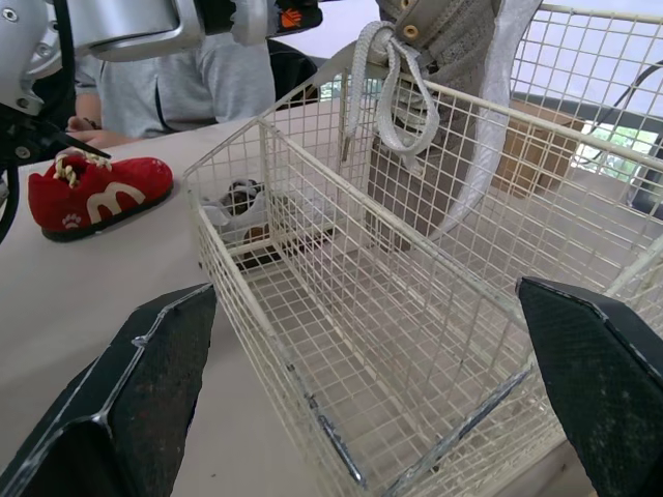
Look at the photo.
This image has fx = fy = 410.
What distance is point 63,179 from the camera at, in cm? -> roughly 40.0 cm
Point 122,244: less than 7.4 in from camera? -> no
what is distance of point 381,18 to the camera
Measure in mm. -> roughly 226 mm
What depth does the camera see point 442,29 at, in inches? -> roughly 8.3 in
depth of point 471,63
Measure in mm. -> roughly 217 mm
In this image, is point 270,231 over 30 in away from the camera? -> no
